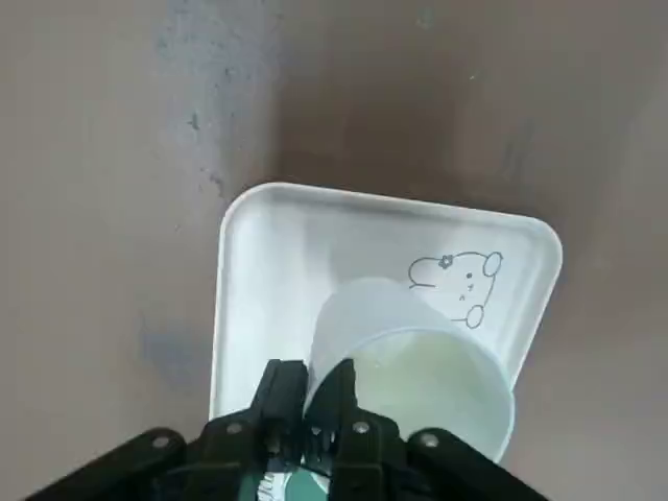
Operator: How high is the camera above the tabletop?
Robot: about 24.0 cm
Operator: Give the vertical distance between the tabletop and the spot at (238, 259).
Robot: about 0.0 cm
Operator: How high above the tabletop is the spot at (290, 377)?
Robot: about 13.1 cm
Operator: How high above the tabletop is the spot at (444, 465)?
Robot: about 17.8 cm
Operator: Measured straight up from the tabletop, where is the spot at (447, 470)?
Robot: about 17.9 cm
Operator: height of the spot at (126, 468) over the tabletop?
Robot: about 17.4 cm
